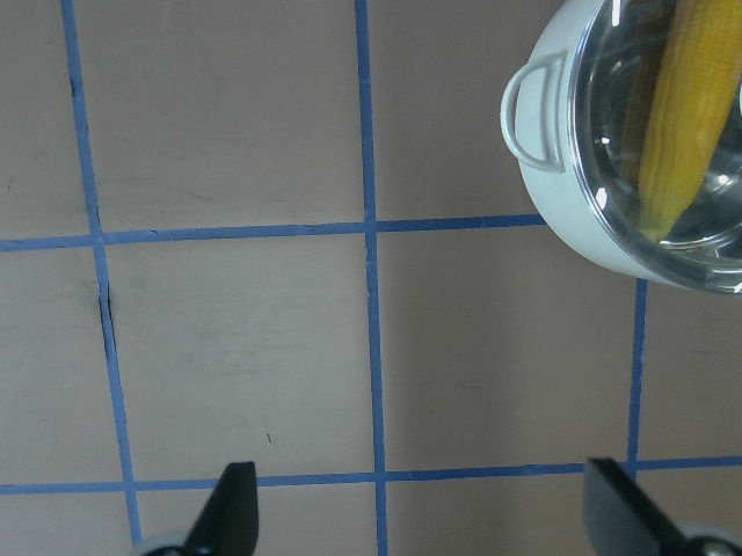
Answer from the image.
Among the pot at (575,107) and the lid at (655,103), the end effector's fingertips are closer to the pot.
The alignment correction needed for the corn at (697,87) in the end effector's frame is 8 in to the right and 7 in up.
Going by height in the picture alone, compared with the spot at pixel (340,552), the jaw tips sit higher.
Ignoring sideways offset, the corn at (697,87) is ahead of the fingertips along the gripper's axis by 9 in.
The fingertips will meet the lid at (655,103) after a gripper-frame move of 7 in to the right, 6 in up and 9 in forward.
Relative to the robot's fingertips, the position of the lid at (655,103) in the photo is higher.
